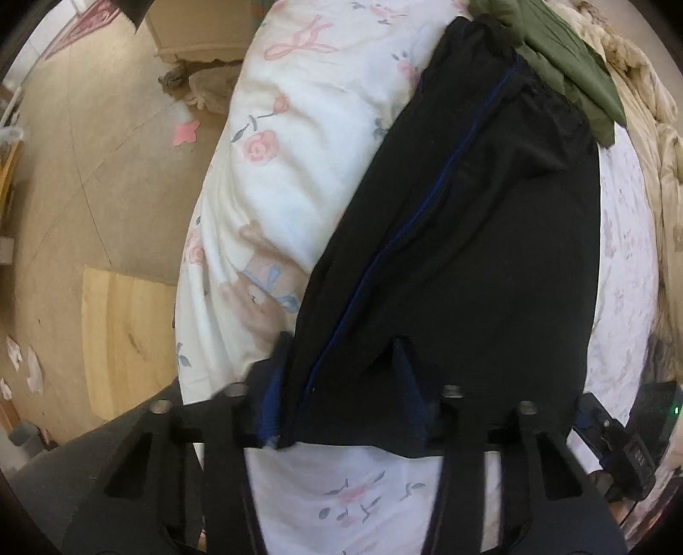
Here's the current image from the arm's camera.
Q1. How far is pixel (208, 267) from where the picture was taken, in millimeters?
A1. About 129 millimeters.

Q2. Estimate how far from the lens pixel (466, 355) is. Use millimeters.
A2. About 136 millimeters.

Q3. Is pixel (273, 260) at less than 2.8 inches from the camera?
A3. Nope.

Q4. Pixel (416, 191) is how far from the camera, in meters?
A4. About 0.117 meters.

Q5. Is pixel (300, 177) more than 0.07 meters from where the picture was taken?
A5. Yep.

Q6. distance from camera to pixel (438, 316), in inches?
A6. About 5.2 inches.

